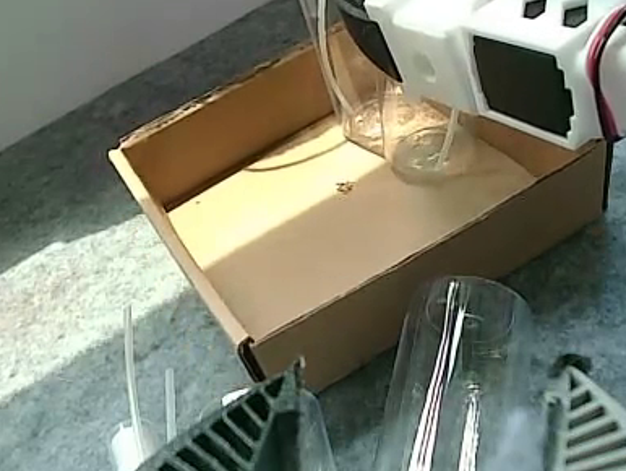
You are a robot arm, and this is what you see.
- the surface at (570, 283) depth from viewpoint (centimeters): 26.4
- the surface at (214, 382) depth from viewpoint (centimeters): 27.5
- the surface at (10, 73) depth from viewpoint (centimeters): 43.1
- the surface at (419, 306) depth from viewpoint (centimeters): 25.4
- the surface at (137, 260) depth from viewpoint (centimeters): 33.9
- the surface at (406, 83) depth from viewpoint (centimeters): 25.4
